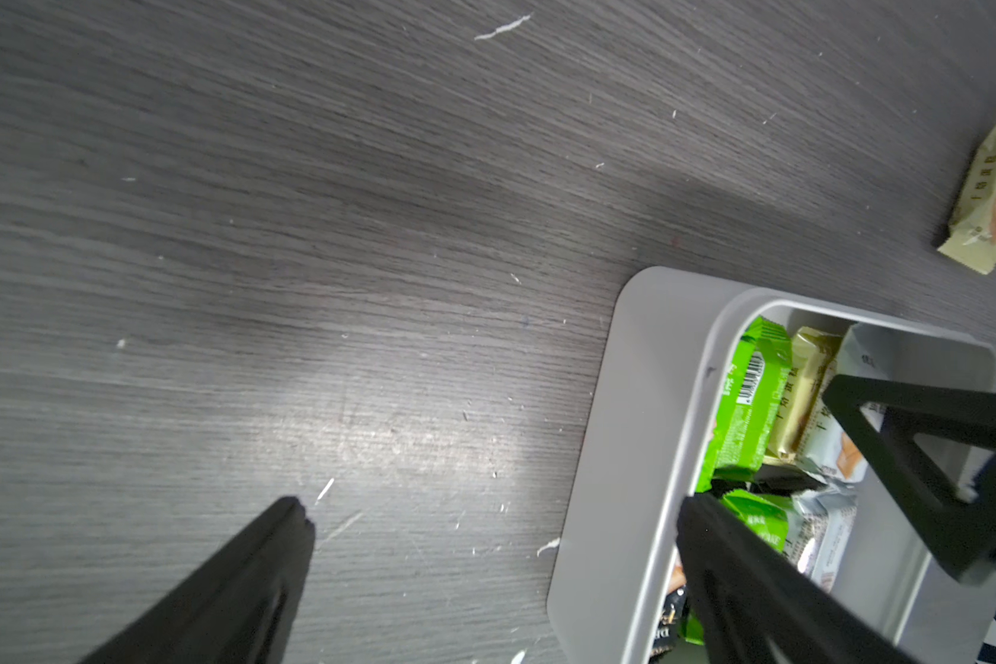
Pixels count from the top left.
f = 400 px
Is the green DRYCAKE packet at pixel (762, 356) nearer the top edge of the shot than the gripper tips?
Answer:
Yes
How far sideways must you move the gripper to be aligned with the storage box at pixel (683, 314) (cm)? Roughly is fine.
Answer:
7 to the right
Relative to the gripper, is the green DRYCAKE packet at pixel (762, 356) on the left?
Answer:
No
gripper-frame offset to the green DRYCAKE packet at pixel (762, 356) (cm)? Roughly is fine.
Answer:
14 to the right, 2 down, 10 forward
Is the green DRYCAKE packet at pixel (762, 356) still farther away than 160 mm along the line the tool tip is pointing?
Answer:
No
